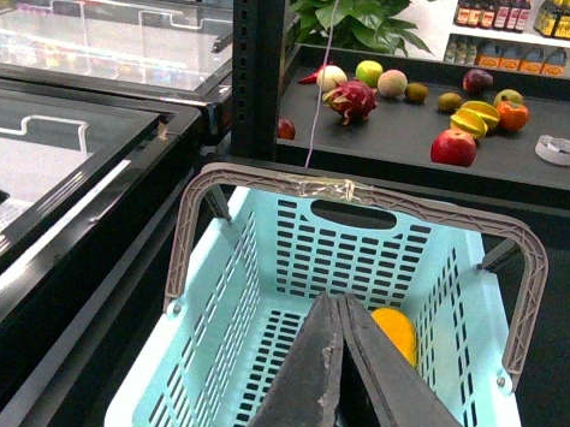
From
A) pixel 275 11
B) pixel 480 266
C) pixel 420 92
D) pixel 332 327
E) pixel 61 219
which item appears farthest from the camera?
pixel 420 92

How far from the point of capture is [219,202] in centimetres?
46.5

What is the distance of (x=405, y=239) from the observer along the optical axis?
1.984 ft

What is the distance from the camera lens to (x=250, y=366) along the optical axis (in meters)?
0.597

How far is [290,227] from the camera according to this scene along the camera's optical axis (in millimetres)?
633

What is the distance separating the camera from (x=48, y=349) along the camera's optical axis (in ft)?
1.639

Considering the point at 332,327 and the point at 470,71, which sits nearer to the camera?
the point at 332,327

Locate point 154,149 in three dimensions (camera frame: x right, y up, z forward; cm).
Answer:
(-20.0, 9.7, 73.6)

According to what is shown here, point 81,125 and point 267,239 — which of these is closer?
point 267,239

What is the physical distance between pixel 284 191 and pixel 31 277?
0.285m

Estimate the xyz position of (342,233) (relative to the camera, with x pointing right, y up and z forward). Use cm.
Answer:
(7.4, -2.7, 62.2)

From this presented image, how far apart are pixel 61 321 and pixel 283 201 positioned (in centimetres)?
29.2

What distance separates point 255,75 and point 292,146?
0.605ft

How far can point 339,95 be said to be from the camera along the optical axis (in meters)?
1.224

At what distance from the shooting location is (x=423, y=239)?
0.599 m

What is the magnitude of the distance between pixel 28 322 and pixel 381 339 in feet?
1.550

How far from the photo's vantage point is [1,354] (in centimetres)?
43.0

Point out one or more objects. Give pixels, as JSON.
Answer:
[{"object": "mango", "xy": [396, 332]}, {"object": "glass-topped freezer", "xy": [22, 138]}]
